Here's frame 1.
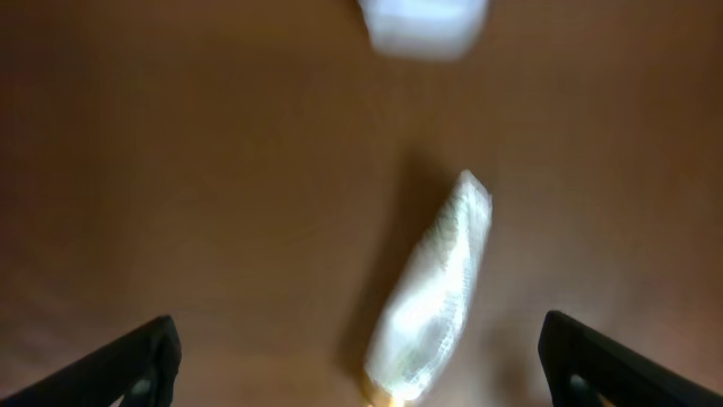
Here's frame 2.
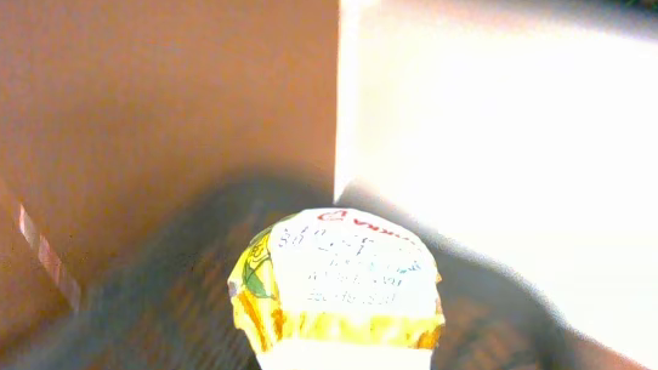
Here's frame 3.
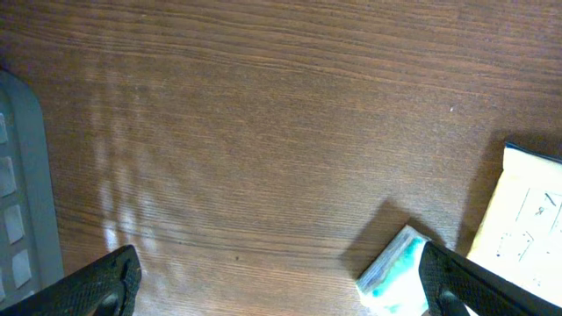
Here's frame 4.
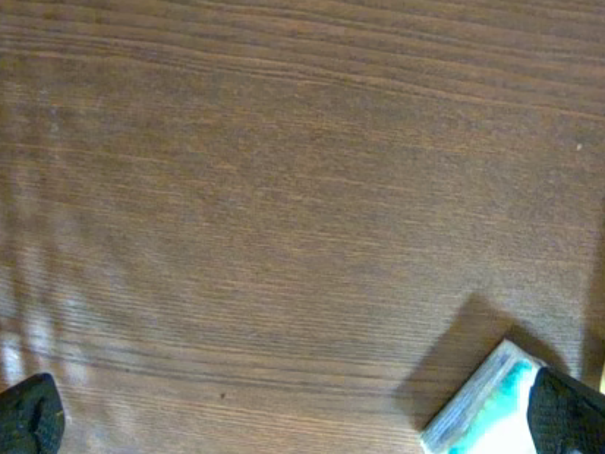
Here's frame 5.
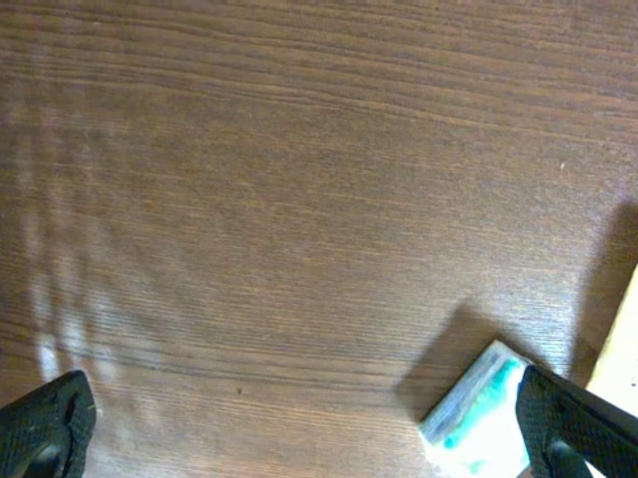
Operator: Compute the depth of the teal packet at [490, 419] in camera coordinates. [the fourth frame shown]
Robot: 23.8 cm
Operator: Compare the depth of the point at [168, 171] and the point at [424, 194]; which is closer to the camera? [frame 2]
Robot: the point at [168, 171]
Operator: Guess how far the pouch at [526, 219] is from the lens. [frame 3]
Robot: 24.5 cm
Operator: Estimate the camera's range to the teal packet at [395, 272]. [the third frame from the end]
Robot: 24.0 cm
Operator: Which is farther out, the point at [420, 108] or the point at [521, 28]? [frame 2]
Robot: the point at [420, 108]
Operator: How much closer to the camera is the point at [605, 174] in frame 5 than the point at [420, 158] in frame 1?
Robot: 9.1 cm
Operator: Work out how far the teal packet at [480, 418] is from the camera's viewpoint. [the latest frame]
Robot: 24.4 cm
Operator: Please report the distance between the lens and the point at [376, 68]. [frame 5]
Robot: 22.4 cm
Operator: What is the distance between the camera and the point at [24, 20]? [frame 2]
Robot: 26.4 cm
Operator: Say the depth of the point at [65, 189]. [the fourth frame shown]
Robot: 24.3 cm
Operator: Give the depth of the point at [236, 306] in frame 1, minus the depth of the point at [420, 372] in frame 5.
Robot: 5.1 cm
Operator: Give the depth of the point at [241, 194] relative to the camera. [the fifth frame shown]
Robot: 23.9 cm
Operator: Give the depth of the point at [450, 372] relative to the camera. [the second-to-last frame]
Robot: 25.7 cm
